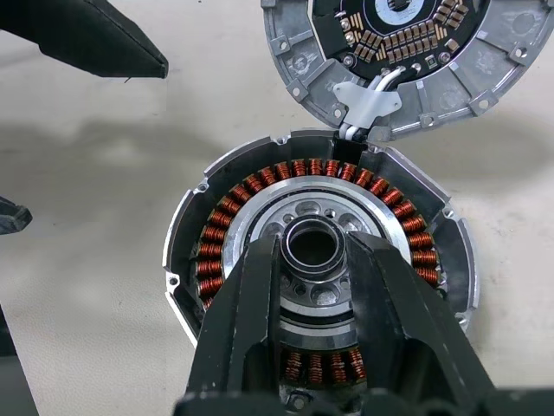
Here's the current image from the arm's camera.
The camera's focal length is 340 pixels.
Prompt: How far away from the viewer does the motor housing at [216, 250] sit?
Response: About 10.9 centimeters

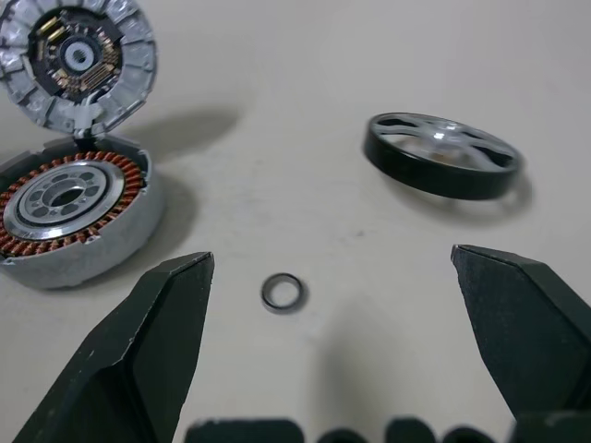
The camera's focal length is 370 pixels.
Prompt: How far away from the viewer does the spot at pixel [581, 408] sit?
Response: About 6.2 centimeters

